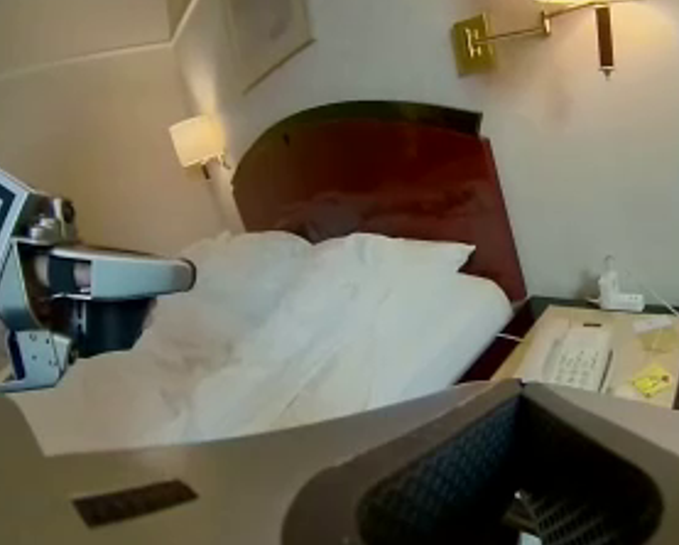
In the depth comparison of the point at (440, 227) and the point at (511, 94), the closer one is the point at (511, 94).
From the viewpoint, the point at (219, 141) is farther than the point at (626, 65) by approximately 201cm.
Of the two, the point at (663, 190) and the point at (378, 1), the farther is the point at (378, 1).
